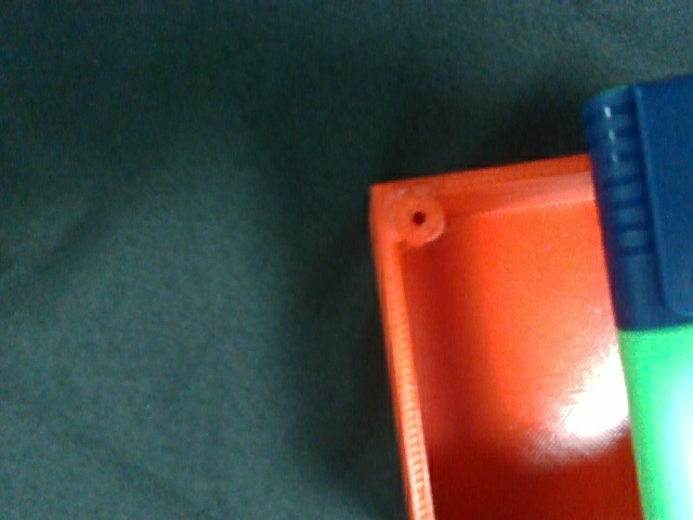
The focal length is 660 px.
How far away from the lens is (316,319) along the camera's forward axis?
0.650ft

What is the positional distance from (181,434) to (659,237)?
0.488 feet

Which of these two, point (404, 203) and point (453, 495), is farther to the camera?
point (453, 495)

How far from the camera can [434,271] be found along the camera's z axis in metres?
0.196

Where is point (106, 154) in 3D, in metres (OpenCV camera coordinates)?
(-0.073, -0.032, 0.200)

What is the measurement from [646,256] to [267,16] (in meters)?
0.139

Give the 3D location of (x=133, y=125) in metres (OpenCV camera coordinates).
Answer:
(-0.065, -0.041, 0.200)

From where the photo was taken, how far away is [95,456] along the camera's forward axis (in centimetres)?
20.0

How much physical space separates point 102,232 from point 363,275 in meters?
0.080

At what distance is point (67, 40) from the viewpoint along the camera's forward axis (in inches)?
7.90

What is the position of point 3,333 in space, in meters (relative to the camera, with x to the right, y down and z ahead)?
(-0.104, 0.022, 0.201)

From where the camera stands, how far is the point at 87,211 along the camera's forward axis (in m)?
0.200

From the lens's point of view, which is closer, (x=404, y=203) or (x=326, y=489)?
(x=404, y=203)

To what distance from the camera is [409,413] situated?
11.7cm

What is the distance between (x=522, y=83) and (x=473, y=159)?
2.7 cm

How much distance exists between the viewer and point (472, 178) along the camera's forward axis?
0.386ft

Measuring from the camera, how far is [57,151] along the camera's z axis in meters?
0.200

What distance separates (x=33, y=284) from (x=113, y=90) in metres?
0.063

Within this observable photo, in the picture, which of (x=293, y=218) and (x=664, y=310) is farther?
(x=293, y=218)

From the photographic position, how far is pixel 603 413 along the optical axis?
0.639 feet
